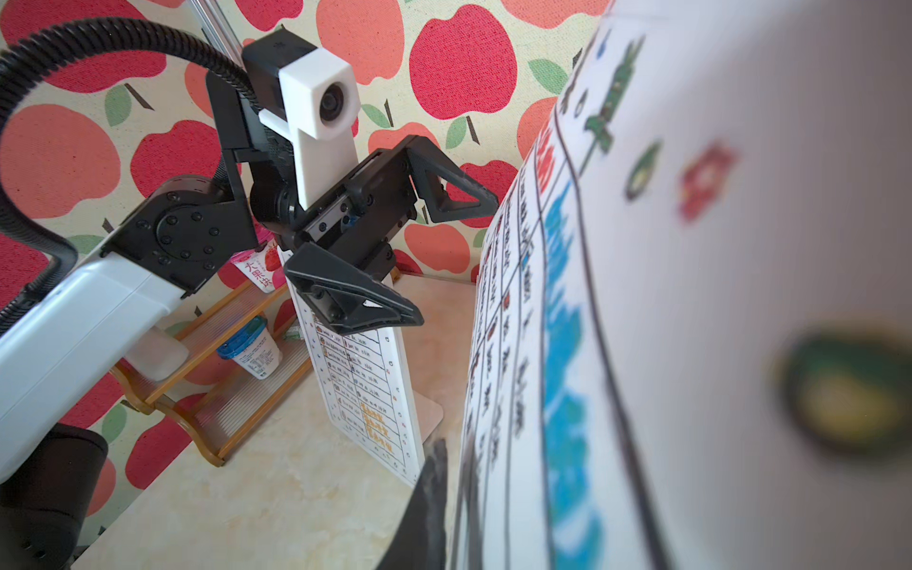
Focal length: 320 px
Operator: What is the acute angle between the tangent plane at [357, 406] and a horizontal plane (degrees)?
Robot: 70 degrees
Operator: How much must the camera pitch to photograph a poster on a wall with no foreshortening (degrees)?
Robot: 37 degrees
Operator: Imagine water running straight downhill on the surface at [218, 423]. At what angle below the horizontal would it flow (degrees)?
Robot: 1 degree
